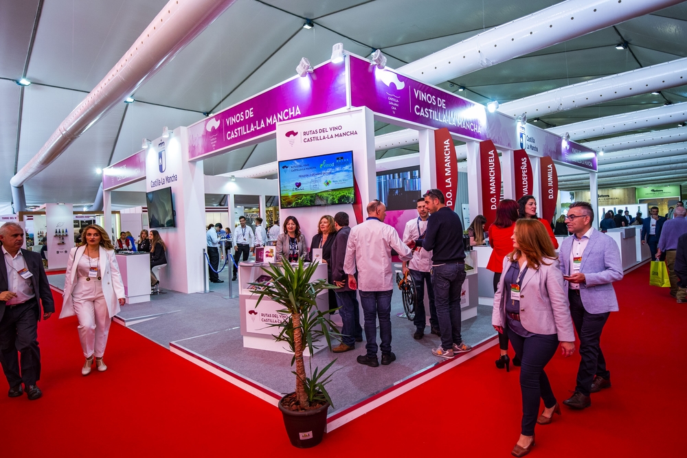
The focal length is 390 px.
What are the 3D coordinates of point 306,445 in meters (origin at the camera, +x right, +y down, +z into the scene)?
(-0.21, 1.20, 2.16)

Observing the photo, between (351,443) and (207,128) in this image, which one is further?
(207,128)

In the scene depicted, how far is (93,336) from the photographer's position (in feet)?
11.6

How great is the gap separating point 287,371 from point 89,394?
1537 millimetres

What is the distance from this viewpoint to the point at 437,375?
312 cm

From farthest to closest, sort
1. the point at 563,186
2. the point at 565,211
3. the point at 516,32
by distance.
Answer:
the point at 563,186 → the point at 565,211 → the point at 516,32

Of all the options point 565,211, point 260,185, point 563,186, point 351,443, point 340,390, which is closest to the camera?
point 351,443

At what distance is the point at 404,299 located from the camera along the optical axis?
4809 mm

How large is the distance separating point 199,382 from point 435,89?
473 centimetres

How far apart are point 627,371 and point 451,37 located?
6468 mm

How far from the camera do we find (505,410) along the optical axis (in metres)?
2.47

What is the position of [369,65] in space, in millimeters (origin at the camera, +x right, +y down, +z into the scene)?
(300, -1907, 4535)

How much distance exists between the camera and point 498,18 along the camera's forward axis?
6.45 metres

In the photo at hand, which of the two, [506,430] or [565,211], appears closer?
[506,430]

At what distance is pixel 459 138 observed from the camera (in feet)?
20.4

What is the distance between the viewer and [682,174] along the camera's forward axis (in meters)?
18.6

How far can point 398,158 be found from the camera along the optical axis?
1091cm

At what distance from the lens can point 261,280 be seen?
3859 mm

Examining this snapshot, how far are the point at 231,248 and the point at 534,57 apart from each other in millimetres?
9168

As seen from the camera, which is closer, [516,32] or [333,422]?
[333,422]

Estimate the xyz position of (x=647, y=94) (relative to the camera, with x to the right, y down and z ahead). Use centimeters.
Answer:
(804, -356, 1028)

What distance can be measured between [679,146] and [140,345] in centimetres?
1552

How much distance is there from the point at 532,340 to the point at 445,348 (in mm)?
1498
